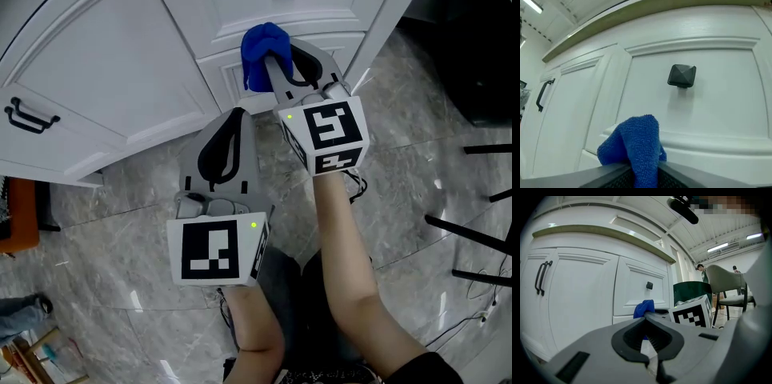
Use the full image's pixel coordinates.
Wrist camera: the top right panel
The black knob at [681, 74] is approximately 3 centimetres in width.
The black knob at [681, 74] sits 12 centimetres from the camera.
